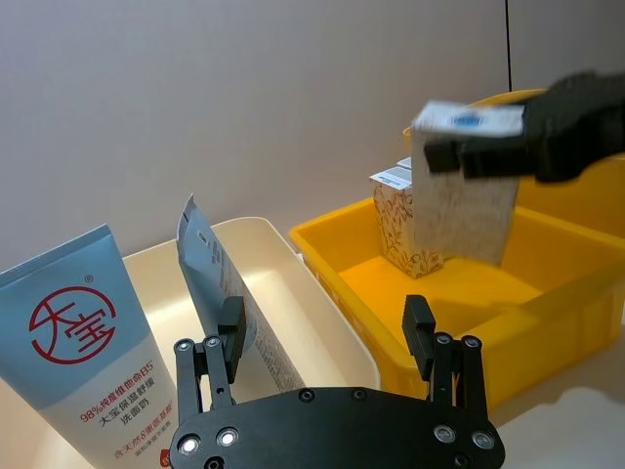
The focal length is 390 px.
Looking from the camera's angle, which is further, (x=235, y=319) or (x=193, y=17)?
(x=193, y=17)

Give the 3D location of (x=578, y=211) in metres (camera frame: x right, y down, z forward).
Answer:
(0.206, -0.019, 0.293)

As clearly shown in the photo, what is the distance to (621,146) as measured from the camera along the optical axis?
158mm

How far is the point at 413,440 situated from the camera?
106 millimetres

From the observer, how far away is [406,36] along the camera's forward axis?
48.1 centimetres

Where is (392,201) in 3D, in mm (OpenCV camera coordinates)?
(77, -33, 367)

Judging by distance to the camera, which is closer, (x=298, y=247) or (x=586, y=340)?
(x=586, y=340)

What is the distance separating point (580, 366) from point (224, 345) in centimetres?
24.2

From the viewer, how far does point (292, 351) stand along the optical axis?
1.112 feet

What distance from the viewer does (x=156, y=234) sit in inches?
17.70

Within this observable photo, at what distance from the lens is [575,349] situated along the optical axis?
244 mm

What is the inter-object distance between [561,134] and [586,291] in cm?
10.5

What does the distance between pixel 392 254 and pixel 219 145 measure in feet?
0.760

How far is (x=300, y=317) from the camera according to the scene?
0.370 m

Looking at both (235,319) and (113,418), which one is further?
(113,418)

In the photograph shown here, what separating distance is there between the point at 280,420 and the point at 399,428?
0.035 m

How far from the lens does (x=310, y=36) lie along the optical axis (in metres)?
0.441

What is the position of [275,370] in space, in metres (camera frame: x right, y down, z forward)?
(-0.018, 0.069, 0.199)

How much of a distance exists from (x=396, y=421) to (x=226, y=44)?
0.416 m

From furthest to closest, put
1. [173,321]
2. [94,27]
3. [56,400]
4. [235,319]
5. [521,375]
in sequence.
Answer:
[173,321] > [94,27] > [521,375] > [56,400] > [235,319]

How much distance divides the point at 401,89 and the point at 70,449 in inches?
20.30

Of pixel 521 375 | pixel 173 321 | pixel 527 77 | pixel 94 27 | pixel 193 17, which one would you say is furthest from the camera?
pixel 527 77

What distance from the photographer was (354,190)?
525mm
